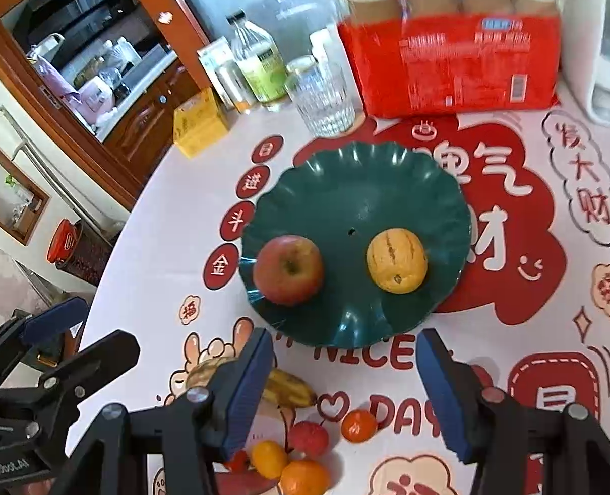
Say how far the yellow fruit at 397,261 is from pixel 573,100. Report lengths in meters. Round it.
0.41 m
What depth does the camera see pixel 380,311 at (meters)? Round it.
0.26 m
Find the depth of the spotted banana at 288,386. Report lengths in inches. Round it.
9 in
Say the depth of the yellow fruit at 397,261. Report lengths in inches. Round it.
9 in
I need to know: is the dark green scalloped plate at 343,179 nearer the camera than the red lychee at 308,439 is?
no
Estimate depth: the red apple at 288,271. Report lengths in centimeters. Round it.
27 cm
